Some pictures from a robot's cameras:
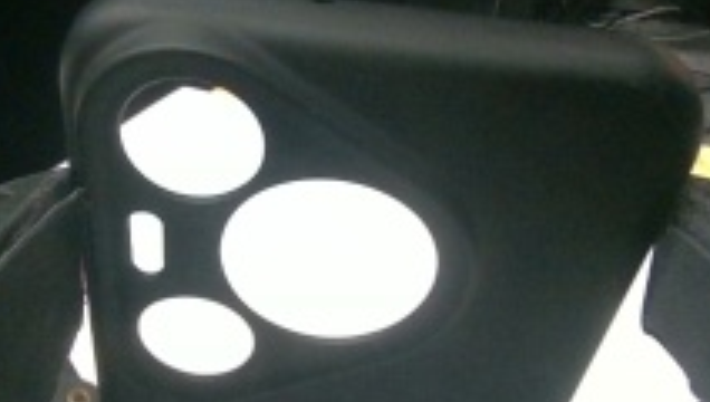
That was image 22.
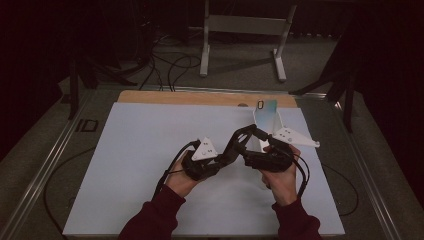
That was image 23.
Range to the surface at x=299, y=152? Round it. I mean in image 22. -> That's 10 cm.
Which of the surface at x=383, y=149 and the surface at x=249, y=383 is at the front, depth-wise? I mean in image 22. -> I'd say the surface at x=383, y=149.
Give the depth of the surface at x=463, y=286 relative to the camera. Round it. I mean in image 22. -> Looks like 11 cm.
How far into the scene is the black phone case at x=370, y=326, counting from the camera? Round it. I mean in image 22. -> The depth is 12 cm.
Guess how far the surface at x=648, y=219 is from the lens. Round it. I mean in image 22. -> Estimated at 9 cm.
